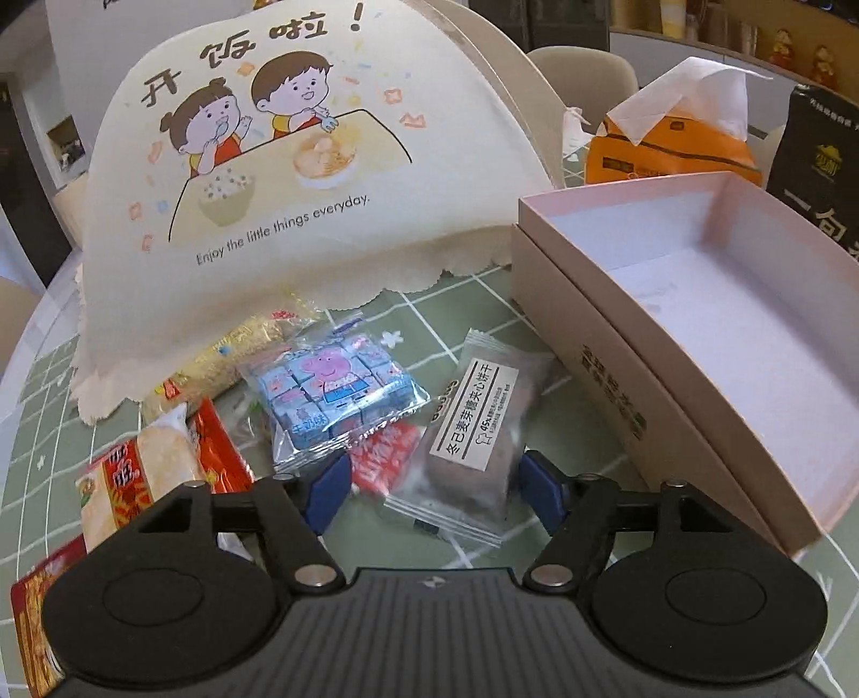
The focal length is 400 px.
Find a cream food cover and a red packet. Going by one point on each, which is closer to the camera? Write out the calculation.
Cream food cover: pixel (332, 153), depth ≈ 21.7 cm
Red packet: pixel (377, 456), depth ≈ 17.0 cm
Compare the depths: 17.0 < 21.7
Answer: red packet
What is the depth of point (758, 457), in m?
0.083
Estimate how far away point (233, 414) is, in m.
0.198
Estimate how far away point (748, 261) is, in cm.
22.8
